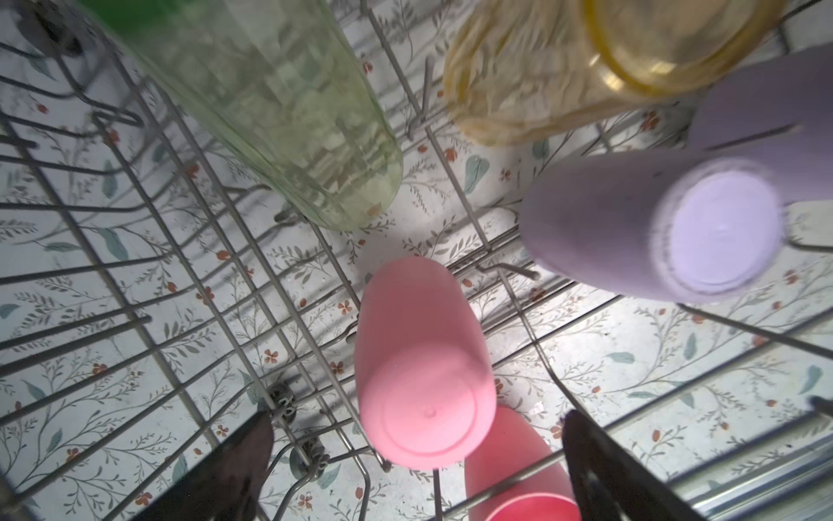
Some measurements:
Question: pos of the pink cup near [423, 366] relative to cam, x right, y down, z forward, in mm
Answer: (3, 39, 117)

